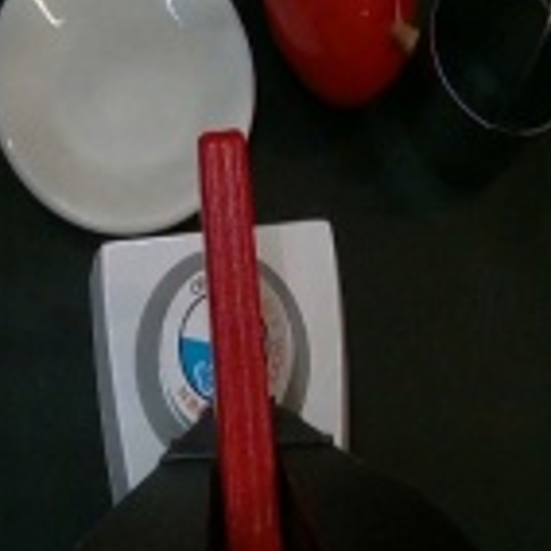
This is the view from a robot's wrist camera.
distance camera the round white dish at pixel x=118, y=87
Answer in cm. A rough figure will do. Around 22 cm
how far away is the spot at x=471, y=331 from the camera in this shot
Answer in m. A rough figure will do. Around 0.23 m
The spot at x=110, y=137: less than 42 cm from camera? Yes
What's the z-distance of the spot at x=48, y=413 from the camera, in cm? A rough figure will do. Around 18 cm
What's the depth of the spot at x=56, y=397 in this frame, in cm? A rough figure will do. Around 19 cm
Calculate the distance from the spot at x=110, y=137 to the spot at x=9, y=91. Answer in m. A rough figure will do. Around 0.04 m
